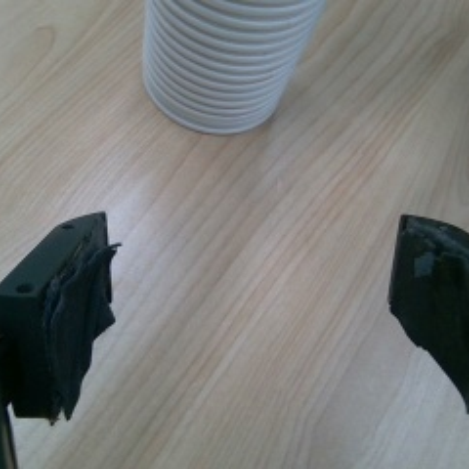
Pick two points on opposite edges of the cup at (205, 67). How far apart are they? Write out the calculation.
Real span ≈ 6.9 cm
Opposite edges: (143, 67), (294, 67)
Span in the image = 294 − 143 = 151 px
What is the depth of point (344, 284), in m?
0.189
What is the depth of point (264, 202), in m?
0.198
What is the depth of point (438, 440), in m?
0.169
